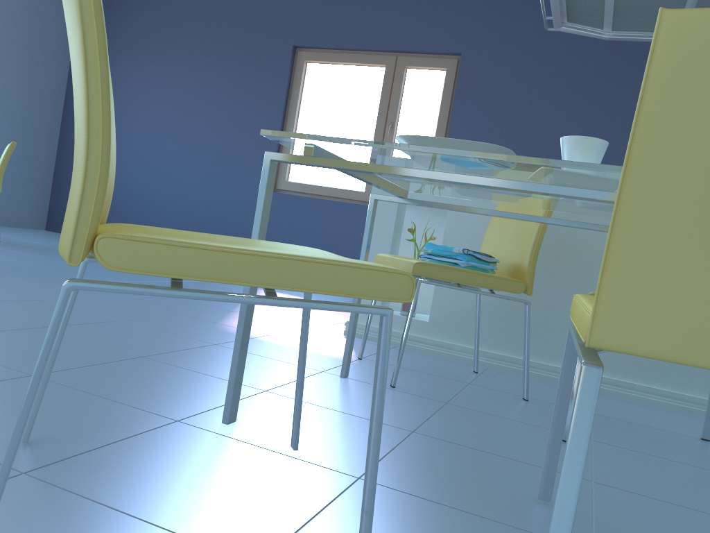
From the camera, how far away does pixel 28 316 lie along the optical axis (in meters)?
1.95

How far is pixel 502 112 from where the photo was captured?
4631 millimetres

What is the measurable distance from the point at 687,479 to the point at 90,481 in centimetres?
125

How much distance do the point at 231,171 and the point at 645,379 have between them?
4.07m

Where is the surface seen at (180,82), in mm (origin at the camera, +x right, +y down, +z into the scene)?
(-1611, -1701, 5681)

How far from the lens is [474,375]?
224 cm

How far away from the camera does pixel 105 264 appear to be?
673 millimetres

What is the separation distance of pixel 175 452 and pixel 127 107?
217 inches

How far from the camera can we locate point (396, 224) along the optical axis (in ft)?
8.67

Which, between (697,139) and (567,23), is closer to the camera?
(697,139)

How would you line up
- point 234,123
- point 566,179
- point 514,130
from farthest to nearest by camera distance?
point 234,123, point 514,130, point 566,179

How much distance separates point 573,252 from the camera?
92.6 inches

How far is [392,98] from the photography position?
16.4 ft

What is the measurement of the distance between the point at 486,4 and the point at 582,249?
3.04 metres

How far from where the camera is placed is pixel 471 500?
1.06 metres

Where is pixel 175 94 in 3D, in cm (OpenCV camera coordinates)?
(-167, -159, 570)

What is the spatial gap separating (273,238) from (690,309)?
188 inches

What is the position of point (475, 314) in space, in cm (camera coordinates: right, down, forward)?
(49, 19, 248)

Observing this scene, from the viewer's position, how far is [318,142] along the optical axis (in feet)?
3.80

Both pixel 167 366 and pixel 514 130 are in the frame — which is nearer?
pixel 167 366

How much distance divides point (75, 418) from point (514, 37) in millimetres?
4357

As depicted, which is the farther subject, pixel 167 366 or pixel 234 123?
pixel 234 123

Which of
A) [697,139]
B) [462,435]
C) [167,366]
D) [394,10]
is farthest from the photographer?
[394,10]
